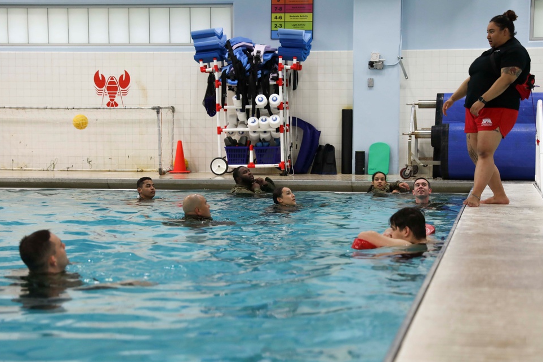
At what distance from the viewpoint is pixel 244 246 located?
4.56 meters

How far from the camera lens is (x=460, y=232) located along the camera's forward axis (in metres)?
3.89

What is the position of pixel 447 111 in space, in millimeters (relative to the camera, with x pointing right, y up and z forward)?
(2810, 1115, 9603)

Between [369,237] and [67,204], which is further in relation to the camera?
[67,204]

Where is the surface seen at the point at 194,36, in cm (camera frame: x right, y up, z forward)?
(-124, 233, 971)

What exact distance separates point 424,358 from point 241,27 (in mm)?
9836

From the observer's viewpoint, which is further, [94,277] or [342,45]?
[342,45]

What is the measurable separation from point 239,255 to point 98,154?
7.89 metres

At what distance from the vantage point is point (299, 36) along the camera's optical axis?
9413mm

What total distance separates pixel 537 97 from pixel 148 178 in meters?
6.07

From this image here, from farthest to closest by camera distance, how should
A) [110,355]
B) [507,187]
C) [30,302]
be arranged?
1. [507,187]
2. [30,302]
3. [110,355]

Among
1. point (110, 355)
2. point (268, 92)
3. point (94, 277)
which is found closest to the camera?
point (110, 355)

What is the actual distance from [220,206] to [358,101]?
4429 mm

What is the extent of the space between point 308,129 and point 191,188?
2.72 meters

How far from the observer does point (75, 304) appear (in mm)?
2951

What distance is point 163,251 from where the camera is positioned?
434 centimetres

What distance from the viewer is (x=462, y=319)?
2.09m

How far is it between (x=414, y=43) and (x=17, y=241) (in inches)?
309

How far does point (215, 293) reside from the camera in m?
3.15

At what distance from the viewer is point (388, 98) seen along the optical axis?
34.4 feet

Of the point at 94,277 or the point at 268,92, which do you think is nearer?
the point at 94,277

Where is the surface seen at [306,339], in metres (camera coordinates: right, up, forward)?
(0.14, -0.63, 2.37)

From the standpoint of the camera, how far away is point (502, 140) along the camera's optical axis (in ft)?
27.5
